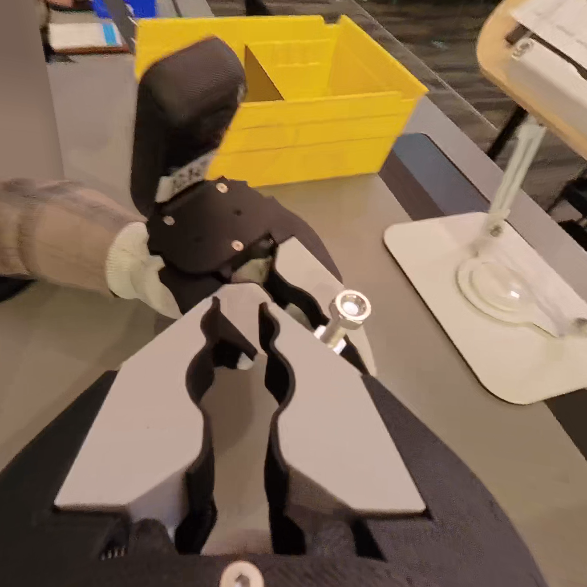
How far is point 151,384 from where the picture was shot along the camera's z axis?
0.083 m

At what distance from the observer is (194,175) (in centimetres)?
20.4

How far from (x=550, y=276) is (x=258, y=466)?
14.86 inches

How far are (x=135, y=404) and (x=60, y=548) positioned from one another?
3.3cm

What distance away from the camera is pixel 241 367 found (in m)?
0.203

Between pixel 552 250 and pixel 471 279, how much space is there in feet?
0.465

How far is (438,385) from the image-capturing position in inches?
12.87

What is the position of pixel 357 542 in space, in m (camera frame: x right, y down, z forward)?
(0.011, 0.045, 0.062)

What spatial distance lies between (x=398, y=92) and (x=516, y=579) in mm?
460

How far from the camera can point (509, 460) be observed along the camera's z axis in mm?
295

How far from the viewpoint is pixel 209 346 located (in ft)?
0.397

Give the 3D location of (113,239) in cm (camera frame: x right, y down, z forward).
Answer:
(-13.8, -3.9, 26.0)

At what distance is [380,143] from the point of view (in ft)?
1.592

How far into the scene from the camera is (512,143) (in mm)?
2849

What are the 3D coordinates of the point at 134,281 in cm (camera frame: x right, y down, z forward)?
(-12.1, -0.7, 25.7)

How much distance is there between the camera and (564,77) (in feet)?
0.947

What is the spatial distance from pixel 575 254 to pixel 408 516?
52.0 cm

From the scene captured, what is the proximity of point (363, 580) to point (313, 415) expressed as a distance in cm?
3.6
